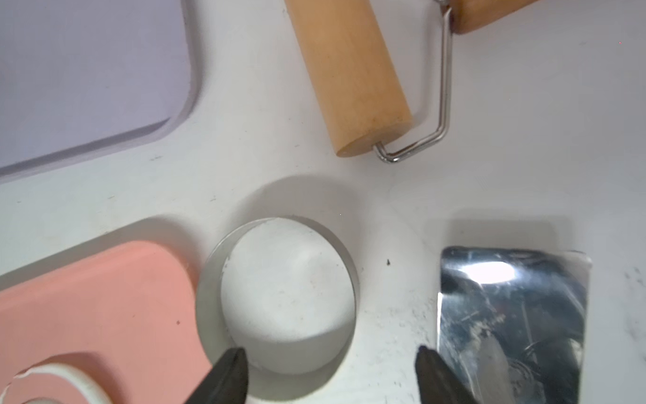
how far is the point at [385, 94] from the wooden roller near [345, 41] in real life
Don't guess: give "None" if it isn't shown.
0.029 m.
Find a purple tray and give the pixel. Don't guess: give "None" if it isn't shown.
[17, 26]
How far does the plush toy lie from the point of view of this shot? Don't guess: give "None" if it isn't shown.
None
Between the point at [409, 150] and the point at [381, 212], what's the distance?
0.034 m.
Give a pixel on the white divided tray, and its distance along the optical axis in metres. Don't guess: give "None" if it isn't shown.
None
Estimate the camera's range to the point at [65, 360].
0.202 m.
